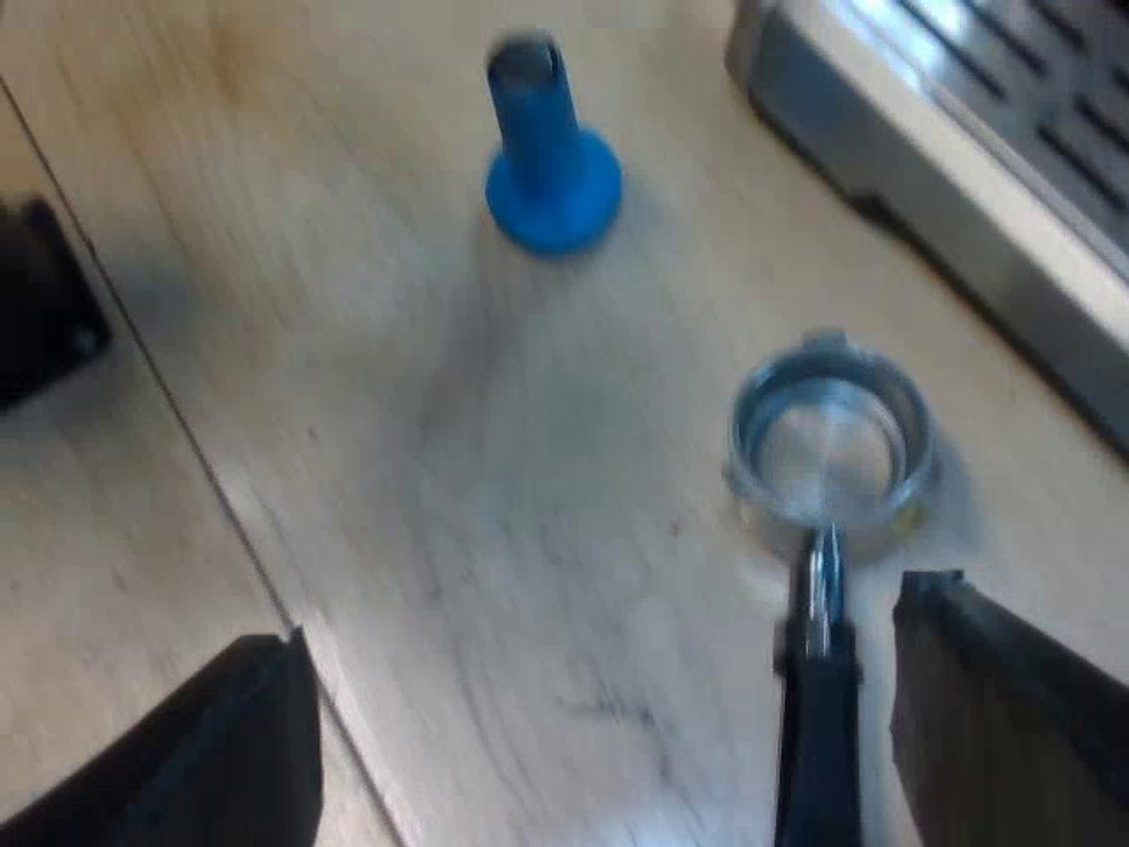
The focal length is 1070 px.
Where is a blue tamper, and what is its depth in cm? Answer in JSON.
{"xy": [545, 150], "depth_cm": 36.3}
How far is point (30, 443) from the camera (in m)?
0.395
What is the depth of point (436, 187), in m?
0.415
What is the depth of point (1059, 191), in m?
0.317
